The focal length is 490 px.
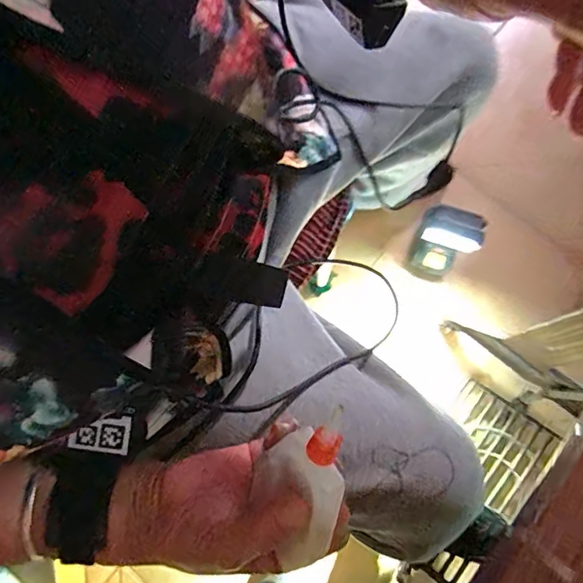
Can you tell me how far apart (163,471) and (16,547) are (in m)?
0.10

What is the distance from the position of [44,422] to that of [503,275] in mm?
954

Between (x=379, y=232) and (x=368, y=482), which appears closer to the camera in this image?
(x=368, y=482)

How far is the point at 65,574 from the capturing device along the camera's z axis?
0.79 m

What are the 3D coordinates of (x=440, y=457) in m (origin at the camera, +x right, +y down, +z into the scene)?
(0.119, 0.133, 0.395)

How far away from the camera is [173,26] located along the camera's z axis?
20.7 centimetres

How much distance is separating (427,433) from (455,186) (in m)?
0.79

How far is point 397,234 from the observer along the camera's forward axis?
99.1 centimetres

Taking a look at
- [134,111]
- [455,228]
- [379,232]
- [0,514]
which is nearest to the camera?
[134,111]

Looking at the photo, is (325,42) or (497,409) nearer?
(325,42)

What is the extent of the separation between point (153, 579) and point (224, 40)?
2.993 feet

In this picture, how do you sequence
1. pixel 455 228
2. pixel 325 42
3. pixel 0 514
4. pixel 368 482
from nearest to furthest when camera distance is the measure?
1. pixel 0 514
2. pixel 368 482
3. pixel 325 42
4. pixel 455 228

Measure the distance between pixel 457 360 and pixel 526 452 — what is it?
0.633ft

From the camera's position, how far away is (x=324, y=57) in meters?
0.48

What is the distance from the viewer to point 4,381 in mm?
213

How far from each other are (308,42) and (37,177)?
36.2 centimetres

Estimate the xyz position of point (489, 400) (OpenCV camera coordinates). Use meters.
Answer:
(0.367, 0.202, 0.910)

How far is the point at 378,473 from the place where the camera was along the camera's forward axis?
387 mm

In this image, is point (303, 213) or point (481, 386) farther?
point (481, 386)

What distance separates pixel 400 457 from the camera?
1.289 feet

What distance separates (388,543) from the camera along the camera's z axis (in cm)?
43.6

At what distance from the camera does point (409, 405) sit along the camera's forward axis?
0.43 metres

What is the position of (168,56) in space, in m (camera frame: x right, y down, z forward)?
(-0.053, -0.102, 0.212)
